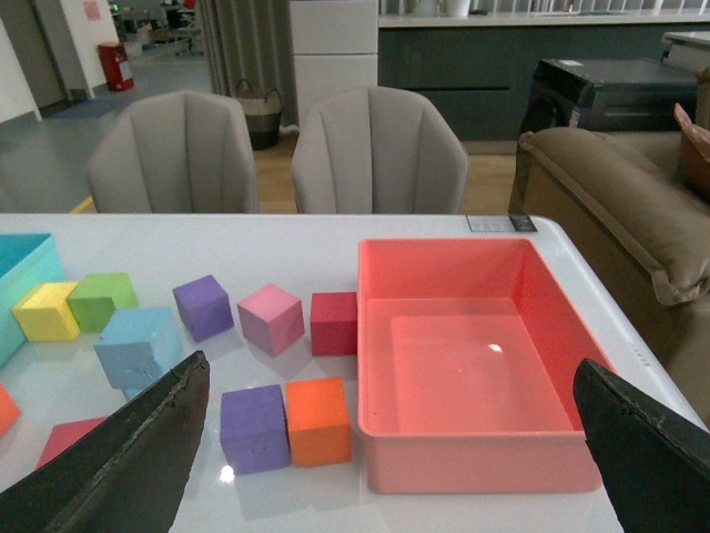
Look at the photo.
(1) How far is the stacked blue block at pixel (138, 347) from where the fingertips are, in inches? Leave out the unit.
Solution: 17.1
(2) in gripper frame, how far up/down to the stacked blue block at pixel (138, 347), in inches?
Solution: down 9.0
